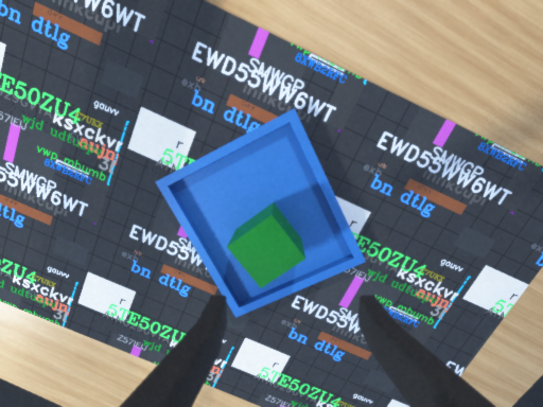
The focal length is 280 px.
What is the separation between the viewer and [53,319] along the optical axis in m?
0.255

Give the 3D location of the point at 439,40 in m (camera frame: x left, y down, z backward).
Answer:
(-0.117, -0.113, -0.192)

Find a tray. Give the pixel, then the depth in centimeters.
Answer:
(247, 191), 21.8 centimeters

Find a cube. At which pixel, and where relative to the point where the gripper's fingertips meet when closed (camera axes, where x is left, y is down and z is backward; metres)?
(266,246), offset (0.014, -0.026, -0.044)

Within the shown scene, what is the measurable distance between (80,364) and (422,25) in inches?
16.01

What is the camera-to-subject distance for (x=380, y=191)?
0.710ft

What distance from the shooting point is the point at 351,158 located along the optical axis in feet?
0.695

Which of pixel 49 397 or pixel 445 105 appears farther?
pixel 49 397

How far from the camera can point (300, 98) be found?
203 millimetres

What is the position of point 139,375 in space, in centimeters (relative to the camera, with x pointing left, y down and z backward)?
(12.7, 16.6, -26.6)

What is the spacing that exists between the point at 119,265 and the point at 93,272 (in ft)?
0.082

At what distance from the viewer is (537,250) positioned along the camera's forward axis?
0.222 m

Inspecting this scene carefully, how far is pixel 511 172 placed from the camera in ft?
0.687

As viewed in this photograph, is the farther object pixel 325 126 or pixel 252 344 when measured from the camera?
pixel 252 344

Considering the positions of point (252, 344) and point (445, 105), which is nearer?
point (445, 105)

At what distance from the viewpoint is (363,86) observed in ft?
0.656

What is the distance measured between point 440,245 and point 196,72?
9.16 inches

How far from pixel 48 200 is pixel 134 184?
75 mm

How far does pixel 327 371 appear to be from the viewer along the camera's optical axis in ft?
0.839
